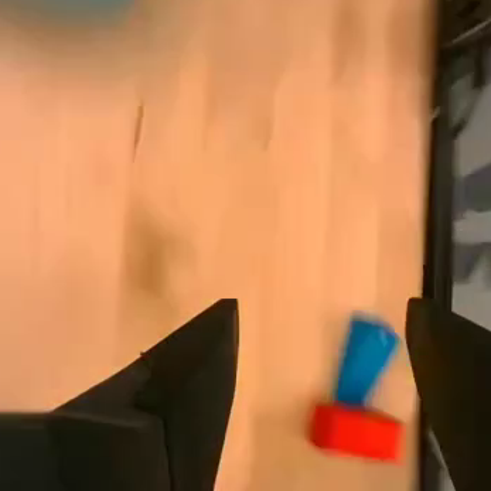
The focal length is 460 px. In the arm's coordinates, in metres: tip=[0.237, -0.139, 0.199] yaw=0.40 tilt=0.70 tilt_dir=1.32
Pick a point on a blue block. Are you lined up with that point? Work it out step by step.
Blue block: pixel (372, 340)
Going straight down, the gripper lands at: (144, 325)
Offset right in the picture ~ 0.175 m
Offset up in the picture ~ -0.011 m
Picture right, in the arm's axes = (cos(yaw), sin(yaw)) = (cos(0.40), sin(0.40)) = (0.921, 0.389)
Picture up, in the arm's axes = (-sin(yaw), cos(yaw)) = (-0.389, 0.921)
Move = offset right * picture right + offset up * picture up = 0.175 * (0.921, 0.389) + (-0.011) * (-0.389, 0.921) = (0.165, 0.058) m
Goal = tip + move = (0.237, -0.139) + (0.165, 0.058) = (0.402, -0.081) m
Distance to move = sqrt(0.165**2 + 0.058**2) = 0.175 m
Lined up (within 0.02 m)? 0.175 >= 0.02, so no
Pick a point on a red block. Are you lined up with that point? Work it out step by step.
Red block: pixel (353, 432)
Going straight down, the gripper lands at: (144, 325)
Offset right in the picture ~ 0.154 m
Offset up in the picture ~ -0.078 m
Picture right, in the arm's axes = (cos(yaw), sin(yaw)) = (cos(0.40), sin(0.40)) = (0.921, 0.389)
Picture up, in the arm's axes = (-sin(yaw), cos(yaw)) = (-0.389, 0.921)
Move = offset right * picture right + offset up * picture up = 0.154 * (0.921, 0.389) + (-0.078) * (-0.389, 0.921) = (0.172, -0.012) m
Goal = tip + move = (0.237, -0.139) + (0.172, -0.012) = (0.409, -0.151) m
Distance to move = sqrt(0.172**2 + (-0.012)**2) = 0.172 m
Lined up (within 0.02 m)? 0.172 >= 0.02, so no
